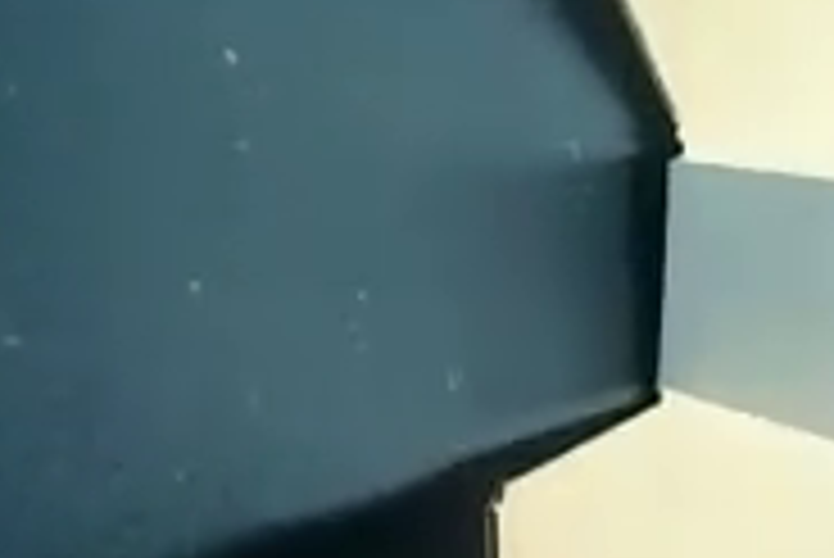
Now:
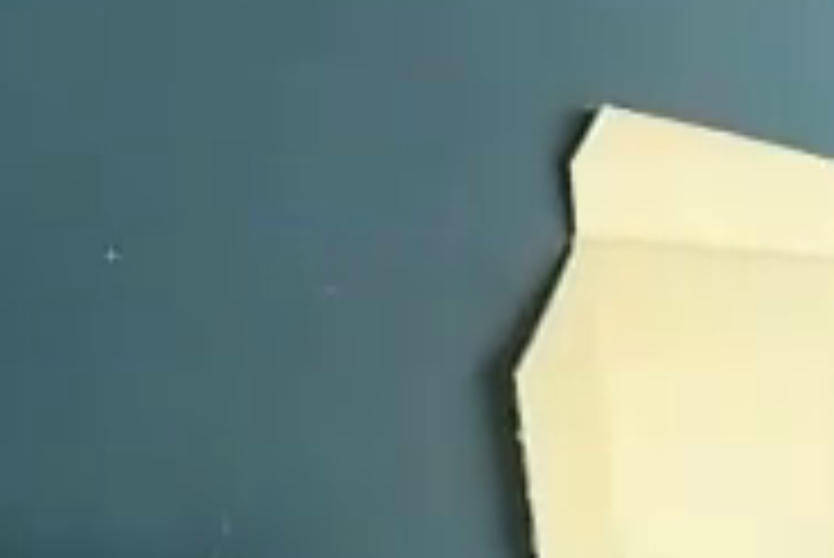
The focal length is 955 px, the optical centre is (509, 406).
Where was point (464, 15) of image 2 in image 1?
out of view
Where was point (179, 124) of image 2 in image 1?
out of view
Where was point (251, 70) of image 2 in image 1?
out of view
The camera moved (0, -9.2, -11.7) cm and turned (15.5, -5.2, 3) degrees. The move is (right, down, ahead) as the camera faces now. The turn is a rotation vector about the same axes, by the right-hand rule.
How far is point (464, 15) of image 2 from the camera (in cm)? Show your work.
In image 1: out of view, so can't triangulate
Depth ≈ 25.5 cm
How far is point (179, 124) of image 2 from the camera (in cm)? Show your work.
In image 1: out of view, so can't triangulate
Depth ≈ 19.7 cm
